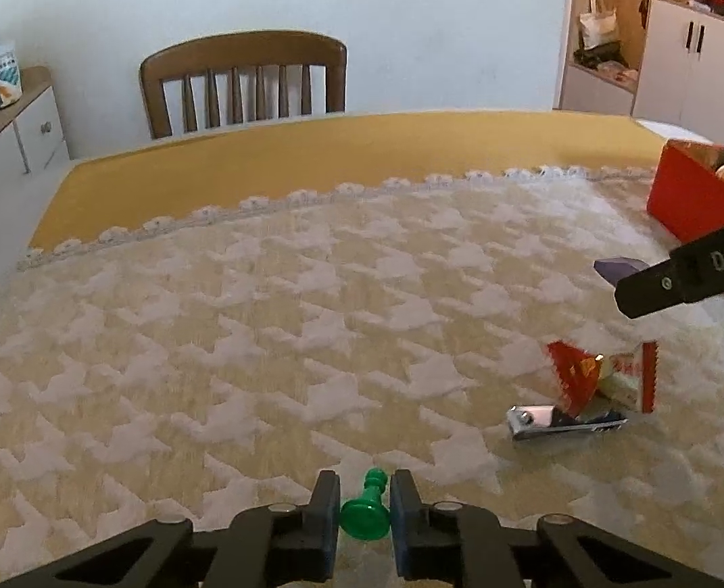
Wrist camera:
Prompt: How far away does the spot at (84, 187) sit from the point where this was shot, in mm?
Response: Around 408 mm.

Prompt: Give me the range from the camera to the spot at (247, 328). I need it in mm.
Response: Around 250 mm.

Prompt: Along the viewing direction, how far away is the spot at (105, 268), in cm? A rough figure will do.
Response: Around 30 cm.

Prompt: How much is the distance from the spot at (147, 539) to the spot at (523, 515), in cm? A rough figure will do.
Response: Around 14 cm.

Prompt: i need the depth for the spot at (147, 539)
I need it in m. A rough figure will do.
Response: Around 0.08 m.

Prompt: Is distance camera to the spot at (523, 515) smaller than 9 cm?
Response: Nope.

